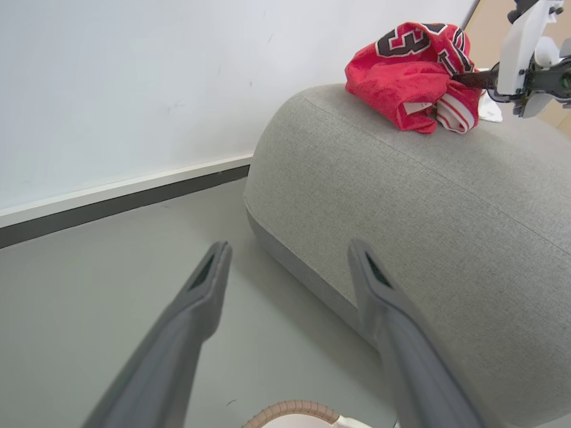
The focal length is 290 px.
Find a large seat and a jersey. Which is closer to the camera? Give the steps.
Large seat: at (484, 210), depth ~ 31.6 cm
Jersey: at (402, 69), depth ~ 35.6 cm
Compare the depths: 31.6 < 35.6
Answer: large seat
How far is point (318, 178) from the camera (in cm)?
40.5
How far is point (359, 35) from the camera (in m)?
0.797
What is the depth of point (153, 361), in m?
0.062
